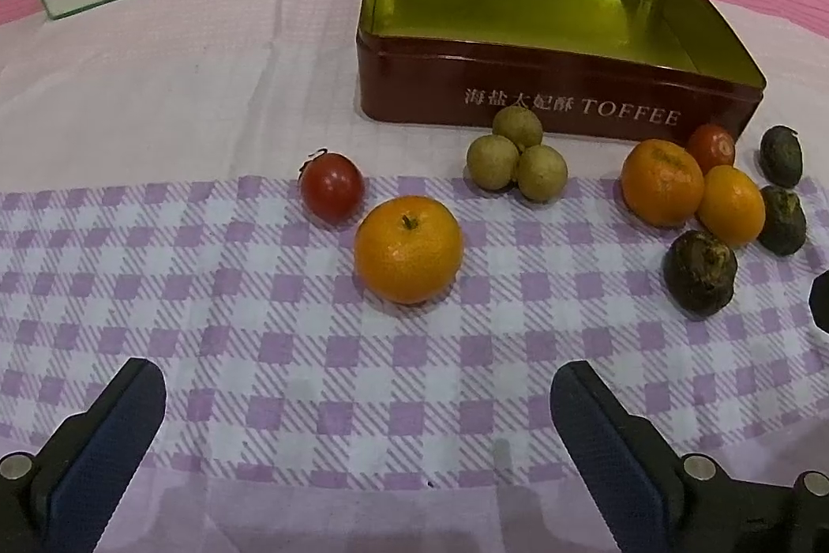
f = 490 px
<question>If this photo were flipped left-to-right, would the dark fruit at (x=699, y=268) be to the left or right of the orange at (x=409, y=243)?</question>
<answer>Left</answer>
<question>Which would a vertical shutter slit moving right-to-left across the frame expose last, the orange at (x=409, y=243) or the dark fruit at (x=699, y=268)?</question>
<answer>The orange</answer>
